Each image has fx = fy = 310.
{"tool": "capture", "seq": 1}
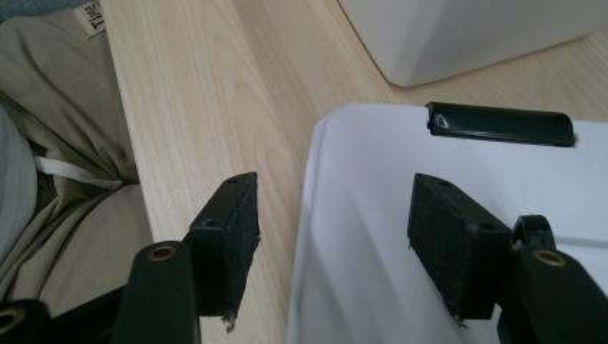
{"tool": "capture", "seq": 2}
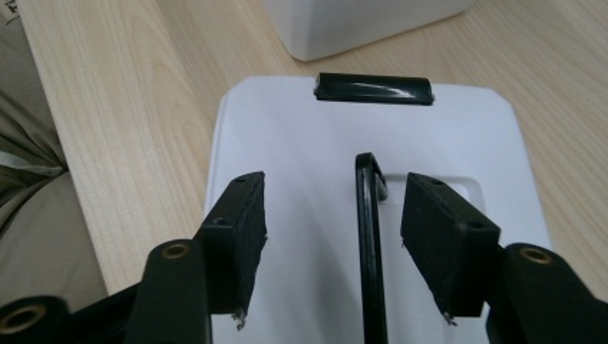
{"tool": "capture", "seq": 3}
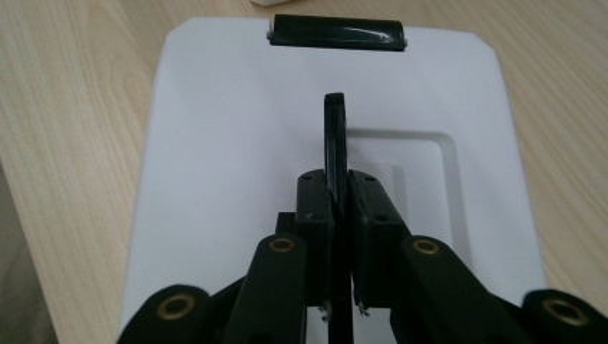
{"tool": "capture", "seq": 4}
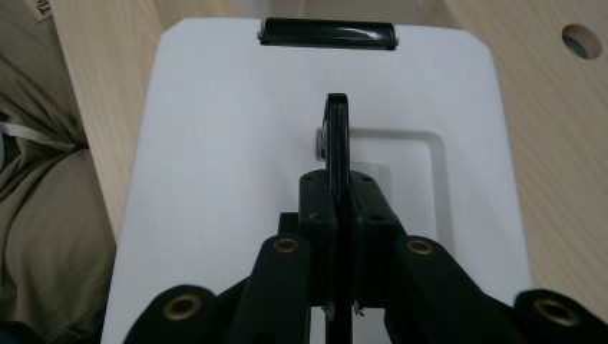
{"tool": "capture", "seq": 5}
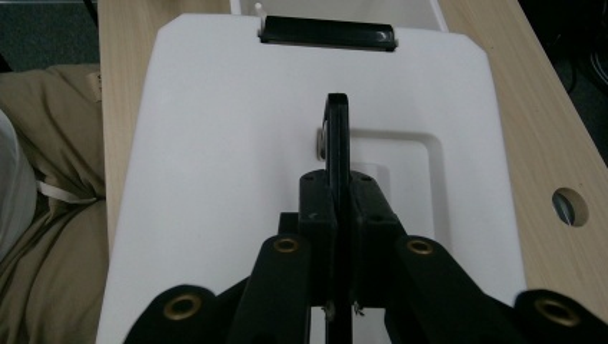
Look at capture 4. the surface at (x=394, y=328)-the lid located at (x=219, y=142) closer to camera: The surface at (x=394, y=328)
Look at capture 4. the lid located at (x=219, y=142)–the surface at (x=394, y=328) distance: 9.9 cm
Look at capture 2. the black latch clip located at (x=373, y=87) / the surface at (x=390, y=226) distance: 8.2 cm
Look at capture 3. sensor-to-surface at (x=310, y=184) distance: 9.7 cm
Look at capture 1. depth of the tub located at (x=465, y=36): 15.9 cm
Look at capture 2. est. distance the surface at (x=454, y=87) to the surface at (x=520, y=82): 7.6 cm
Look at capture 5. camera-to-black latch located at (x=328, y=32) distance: 15.9 cm
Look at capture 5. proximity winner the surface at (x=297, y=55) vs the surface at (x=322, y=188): The surface at (x=322, y=188)
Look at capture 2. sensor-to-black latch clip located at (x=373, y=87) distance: 18.5 cm
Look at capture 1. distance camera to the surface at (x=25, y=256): 23.8 cm
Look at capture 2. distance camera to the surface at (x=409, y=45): 23.3 cm
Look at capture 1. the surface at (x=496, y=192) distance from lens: 14.4 cm
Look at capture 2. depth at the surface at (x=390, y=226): 17.7 cm
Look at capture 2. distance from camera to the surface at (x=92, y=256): 25.3 cm
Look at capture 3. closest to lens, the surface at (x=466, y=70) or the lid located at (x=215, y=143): The lid located at (x=215, y=143)
